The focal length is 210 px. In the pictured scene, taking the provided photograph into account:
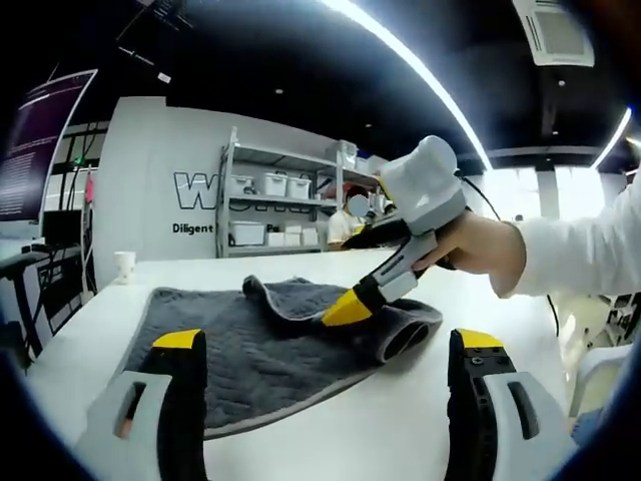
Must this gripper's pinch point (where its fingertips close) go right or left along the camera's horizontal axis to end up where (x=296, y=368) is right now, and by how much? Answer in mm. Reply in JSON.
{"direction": "left", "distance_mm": 25}

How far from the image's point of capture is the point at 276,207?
3.041m

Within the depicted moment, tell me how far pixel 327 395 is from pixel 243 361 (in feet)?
0.310

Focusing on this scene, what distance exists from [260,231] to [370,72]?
2.396 meters

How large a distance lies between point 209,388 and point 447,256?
10.73 inches

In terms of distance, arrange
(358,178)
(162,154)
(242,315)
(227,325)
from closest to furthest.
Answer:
(227,325) → (242,315) → (162,154) → (358,178)

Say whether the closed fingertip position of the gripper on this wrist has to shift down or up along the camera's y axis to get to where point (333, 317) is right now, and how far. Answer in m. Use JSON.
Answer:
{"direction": "down", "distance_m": 0.025}

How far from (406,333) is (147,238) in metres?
2.774

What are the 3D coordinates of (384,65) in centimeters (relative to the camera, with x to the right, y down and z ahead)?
(69.3, -201.4, 175.8)

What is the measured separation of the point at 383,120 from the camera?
306.8 cm

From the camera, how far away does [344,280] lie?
600 mm

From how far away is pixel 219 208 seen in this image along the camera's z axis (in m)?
2.432

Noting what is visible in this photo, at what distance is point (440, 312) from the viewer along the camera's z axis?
0.996 feet

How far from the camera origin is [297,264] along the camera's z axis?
88.2 centimetres

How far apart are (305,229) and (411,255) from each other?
277.9 cm

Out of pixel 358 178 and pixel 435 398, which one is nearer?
pixel 435 398

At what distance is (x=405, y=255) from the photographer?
0.608 feet

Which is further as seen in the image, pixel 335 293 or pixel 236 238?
pixel 236 238

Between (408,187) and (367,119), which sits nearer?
(408,187)

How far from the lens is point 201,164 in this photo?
2.298 metres

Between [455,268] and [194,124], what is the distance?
10.297 feet

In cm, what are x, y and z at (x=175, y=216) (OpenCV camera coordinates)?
(-183.4, -28.0, 213.5)

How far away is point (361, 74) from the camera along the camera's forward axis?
195.8 centimetres

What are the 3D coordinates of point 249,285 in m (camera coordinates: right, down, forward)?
(-0.133, 0.081, 0.355)

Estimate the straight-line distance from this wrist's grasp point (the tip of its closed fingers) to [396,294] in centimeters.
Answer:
8.6

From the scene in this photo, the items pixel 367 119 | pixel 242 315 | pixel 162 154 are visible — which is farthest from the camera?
pixel 367 119

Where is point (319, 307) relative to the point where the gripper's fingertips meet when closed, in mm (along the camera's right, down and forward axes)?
(-3, 44, 161)
